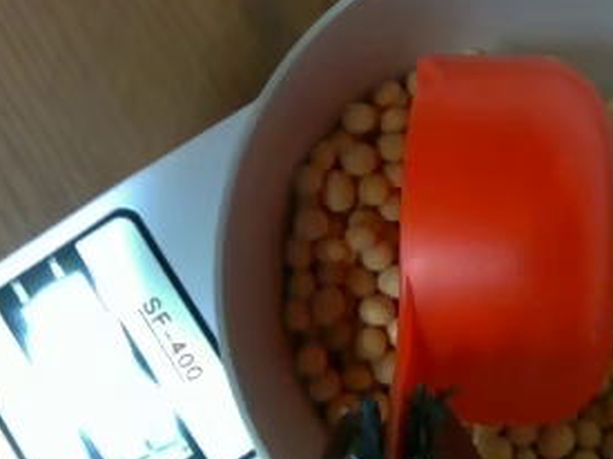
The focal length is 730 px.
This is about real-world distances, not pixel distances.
The vector from the spot at pixel <491, 246> to the spot at pixel <368, 99> has a length of 2.5 inches.
The camera sees the spot at pixel <375, 21> at a depth of 5.3 inches.
The scene depth at the spot at pixel <368, 99> is 6.0 inches.
Between the spot at pixel <388, 74> and the spot at pixel <491, 246>, the nearer to the camera turns out to be the spot at pixel <491, 246>.
The depth of the spot at pixel <226, 61> exceeds that of the spot at pixel <600, 431> by 2.3 inches.
The straight-line distance between the spot at pixel <226, 61> and the spot at pixel <375, 21> is 3.2 inches.
